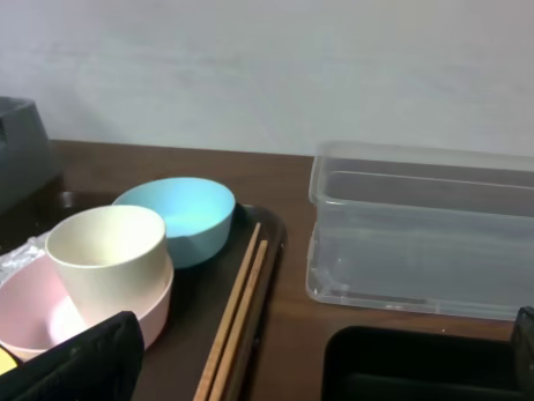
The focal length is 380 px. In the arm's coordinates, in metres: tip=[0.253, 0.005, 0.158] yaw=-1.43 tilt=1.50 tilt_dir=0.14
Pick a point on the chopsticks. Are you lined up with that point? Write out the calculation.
Chopsticks: pixel (243, 305)
Where the gripper would land if lowered vertically: below the image
Offset right in the image: about -0.061 m
Offset up in the image: about 0.170 m
Image right, in the arm's axes = (cos(yaw), sin(yaw)) = (cos(-1.43), sin(-1.43)) = (0.140, -0.990)
Image up, in the arm's axes = (-sin(yaw), cos(yaw)) = (0.990, 0.140)
Move = offset right * image right + offset up * image up = -0.061 * (0.140, -0.990) + 0.170 * (0.990, 0.140) = (0.160, 0.084) m
New position = tip + move = (0.253, 0.005) + (0.160, 0.084) = (0.413, 0.089) m
Distance to move = sqrt(0.160^2 + 0.084^2) = 0.181 m
Lined up (within 0.02 m)? 0.181 >= 0.02, so no
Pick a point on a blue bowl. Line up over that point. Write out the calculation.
Blue bowl: pixel (185, 214)
Where the gripper would land if lowered vertically: below the image
Offset right in the image: about -0.150 m
Offset up in the image: about 0.301 m
Image right, in the arm's axes = (cos(yaw), sin(yaw)) = (cos(-1.43), sin(-1.43)) = (0.140, -0.990)
Image up, in the arm's axes = (-sin(yaw), cos(yaw)) = (0.990, 0.140)
Move = offset right * image right + offset up * image up = -0.150 * (0.140, -0.990) + 0.301 * (0.990, 0.140) = (0.277, 0.191) m
New position = tip + move = (0.253, 0.005) + (0.277, 0.191) = (0.530, 0.196) m
Distance to move = sqrt(0.277^2 + 0.191^2) = 0.336 m
Lined up already (within 0.02 m)? 0.336 >= 0.02, so no
